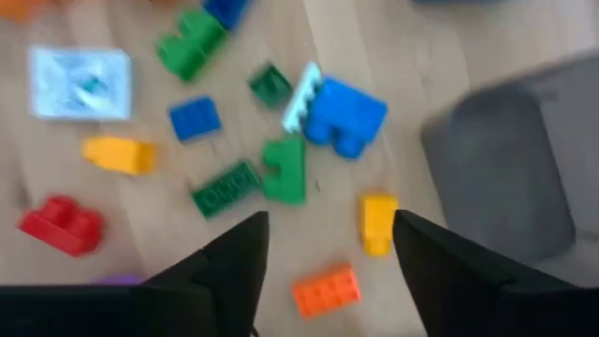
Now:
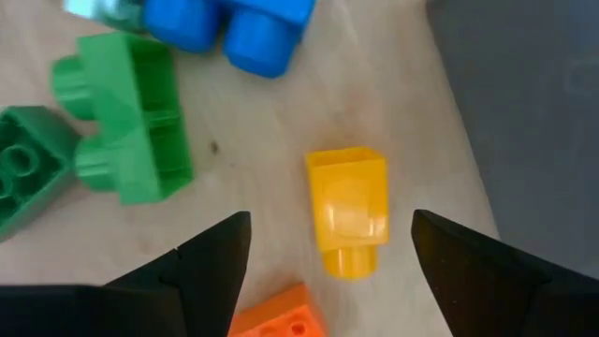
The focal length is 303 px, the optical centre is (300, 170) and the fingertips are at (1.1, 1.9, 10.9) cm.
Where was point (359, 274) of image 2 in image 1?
[381, 253]
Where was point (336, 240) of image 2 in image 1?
[371, 234]
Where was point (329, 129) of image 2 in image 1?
[372, 185]
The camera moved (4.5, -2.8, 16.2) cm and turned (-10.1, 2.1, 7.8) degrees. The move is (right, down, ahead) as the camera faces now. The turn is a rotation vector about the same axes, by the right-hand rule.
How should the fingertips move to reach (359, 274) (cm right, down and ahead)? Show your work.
Match in image 1: (381, 253)
Lens distortion: small
Corrected for the turn = (381, 253) rotated by (10.1, -2.1, -7.8) degrees = (374, 187)
Disparity in y = 187 - 274 = -87 px
Pixels from centre = 187 - 170 = 17 px
Depth = (focal length * move down - pixels from centre * move ahead) / disparity = (303 * (-2.8) - 17 * 16.2) / (-87) = (-848.4 - 275.4) / (-87) = -1123.8 / (-87) = 12.9 cm
Right of the camera = (x - centre x) * depth / focal length = (359 - 300) * 12.9 / 303 = 2.5 cm
Down from the camera = (y - centre y) * depth / focal length = (274 - 170) * 12.9 / 303 = 4.4 cm
Offset = (right, down, depth) - fingertips = (2.5, 4.4, 12.9) - (1.1, 1.9, 10.9) = (1.4, 2.5, 2.0) cm
Between the fingers? no
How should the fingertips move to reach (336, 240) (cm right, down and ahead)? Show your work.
Match in image 1: (371, 234)
Lens distortion: small
Corrected for the turn = (371, 234) rotated by (10.1, -2.1, -7.8) degrees = (362, 170)
Disparity in y = 170 - 240 = -70 px
Pixels from centre = 170 - 170 = 0 px
Depth = (focal length * move down - pixels from centre * move ahead) / disparity = (303 * (-2.8) - 0 * 16.2) / (-70) = (-848.4 - 0) / (-70) = -848.4 / (-70) = 12.1 cm
Right of the camera = (x - centre x) * depth / focal length = (336 - 300) * 12.1 / 303 = 1.4 cm
Down from the camera = (y - centre y) * depth / focal length = (240 - 170) * 12.1 / 303 = 2.8 cm
Offset = (right, down, depth) - fingertips = (1.4, 2.8, 12.1) - (1.1, 1.9, 10.9) = (0.3, 0.9, 1.2) cm
Between the fingers? maybe
